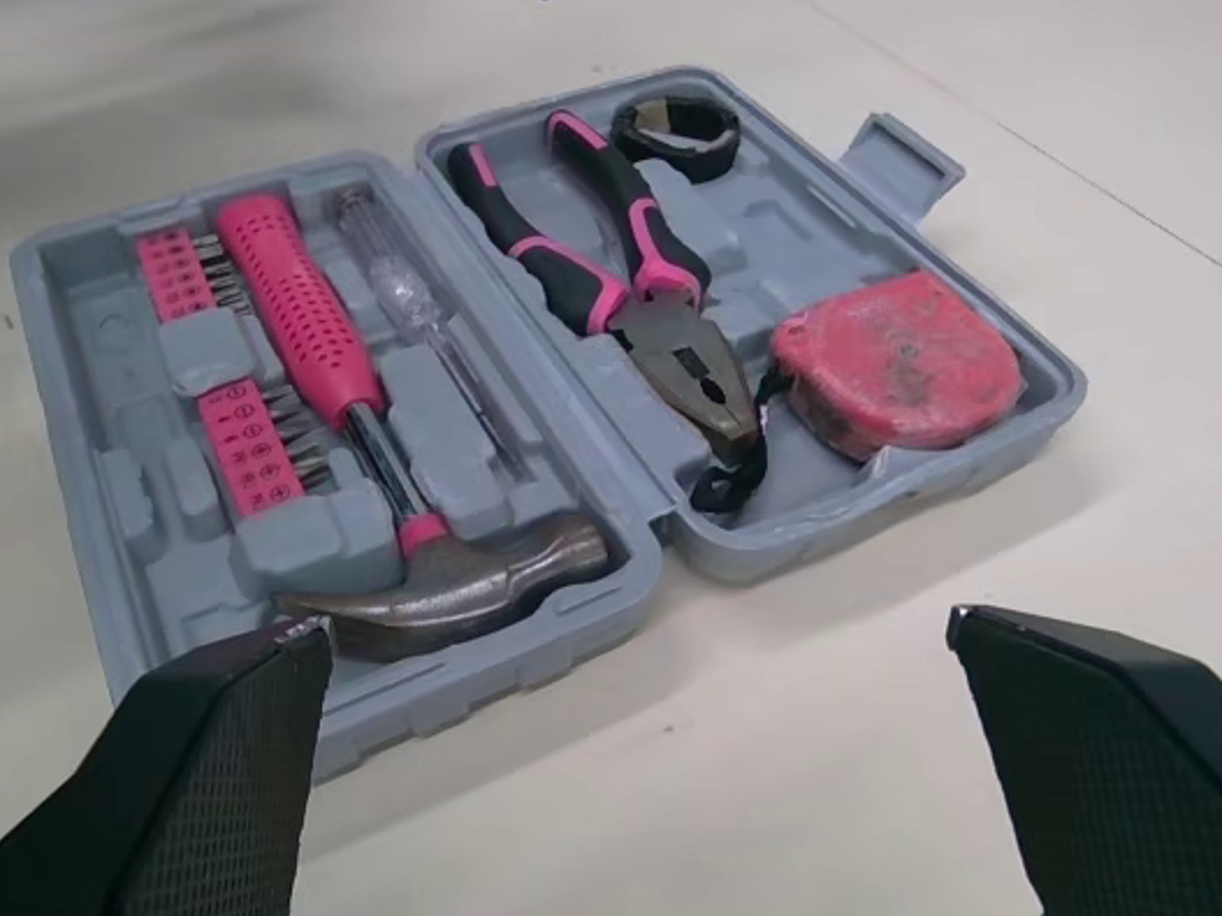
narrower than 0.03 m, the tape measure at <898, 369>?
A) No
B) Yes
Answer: A
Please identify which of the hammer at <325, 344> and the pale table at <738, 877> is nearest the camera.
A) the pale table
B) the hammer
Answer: A
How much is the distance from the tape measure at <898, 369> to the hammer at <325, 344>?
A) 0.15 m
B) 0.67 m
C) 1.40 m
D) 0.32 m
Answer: A
